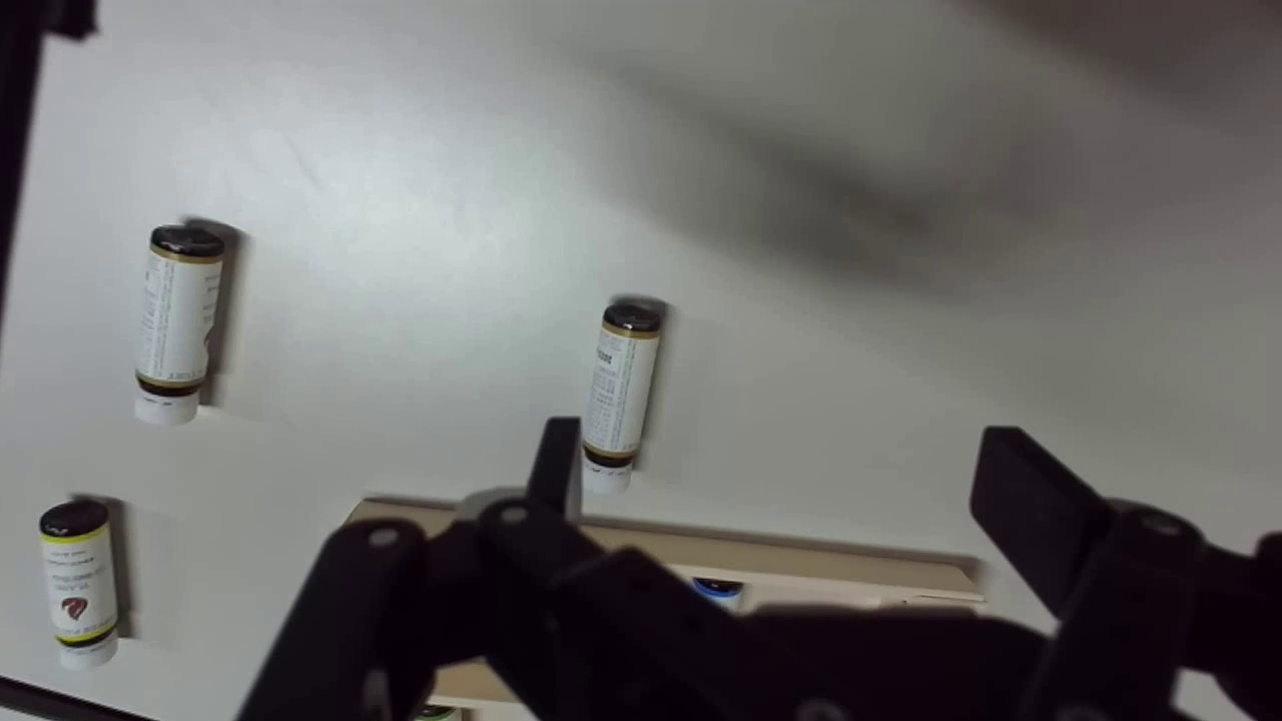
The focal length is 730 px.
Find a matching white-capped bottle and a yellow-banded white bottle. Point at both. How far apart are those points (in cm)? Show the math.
Matching white-capped bottle: pixel (179, 321), depth ≈ 27.8 cm
Yellow-banded white bottle: pixel (77, 586), depth ≈ 32.0 cm
Difference across the image ≈ 13.3 cm
Depth difference = 32.0 - 27.8 = 4.2 cm
Distance = sqrt(difference across the image^2 + depth difference^2) = sqrt(13.3^2 + 4.2^2) = 13.9 cm
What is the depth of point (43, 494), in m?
0.327
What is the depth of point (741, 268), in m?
0.297
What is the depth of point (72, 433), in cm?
31.6
